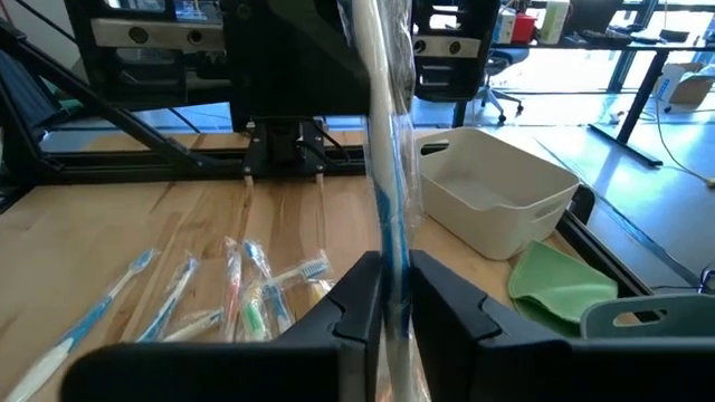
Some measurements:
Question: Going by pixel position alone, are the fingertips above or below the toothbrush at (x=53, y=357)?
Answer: above

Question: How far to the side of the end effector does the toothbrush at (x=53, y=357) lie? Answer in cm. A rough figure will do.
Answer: 27 left

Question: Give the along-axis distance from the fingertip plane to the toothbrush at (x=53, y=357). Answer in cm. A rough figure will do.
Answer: 13

